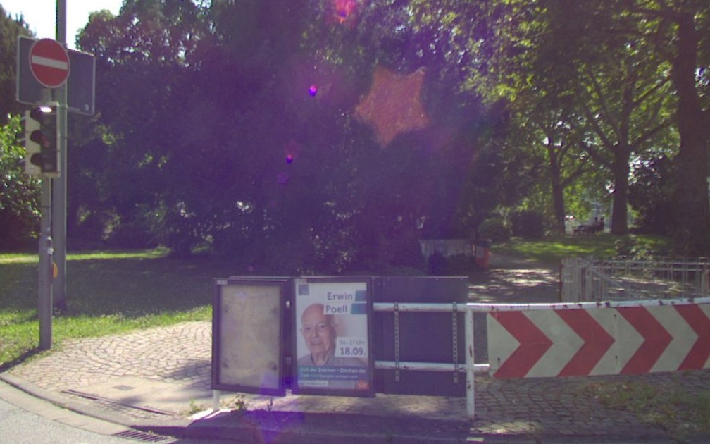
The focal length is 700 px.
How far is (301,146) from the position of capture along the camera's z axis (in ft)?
51.8

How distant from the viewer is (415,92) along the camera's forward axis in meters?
20.0

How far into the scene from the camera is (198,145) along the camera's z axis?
17767mm

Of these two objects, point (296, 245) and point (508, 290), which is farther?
point (296, 245)

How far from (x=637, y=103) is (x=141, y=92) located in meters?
33.5

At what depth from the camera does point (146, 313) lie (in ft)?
36.9

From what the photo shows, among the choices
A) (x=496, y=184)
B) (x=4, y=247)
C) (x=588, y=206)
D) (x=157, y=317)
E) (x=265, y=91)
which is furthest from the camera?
(x=588, y=206)

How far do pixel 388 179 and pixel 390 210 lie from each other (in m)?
4.47

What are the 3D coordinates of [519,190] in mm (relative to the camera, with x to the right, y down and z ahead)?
(4486, -838, 20322)

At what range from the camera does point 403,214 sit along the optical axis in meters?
20.4

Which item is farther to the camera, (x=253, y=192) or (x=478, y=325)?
(x=253, y=192)

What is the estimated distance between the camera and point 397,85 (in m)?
16.8

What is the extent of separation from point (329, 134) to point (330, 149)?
1.20 metres

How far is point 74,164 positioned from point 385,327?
1243 inches

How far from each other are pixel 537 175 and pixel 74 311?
16749mm

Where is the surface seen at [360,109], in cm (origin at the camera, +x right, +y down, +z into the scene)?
(13, -293, 1910)

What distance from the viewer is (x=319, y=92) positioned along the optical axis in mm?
16446

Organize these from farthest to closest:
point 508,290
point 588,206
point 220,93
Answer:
1. point 588,206
2. point 220,93
3. point 508,290

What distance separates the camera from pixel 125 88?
1824cm

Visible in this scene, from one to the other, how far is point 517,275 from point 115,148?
508 inches

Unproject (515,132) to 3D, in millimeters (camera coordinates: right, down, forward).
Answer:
(5471, -3030, 25424)

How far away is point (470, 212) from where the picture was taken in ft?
72.7
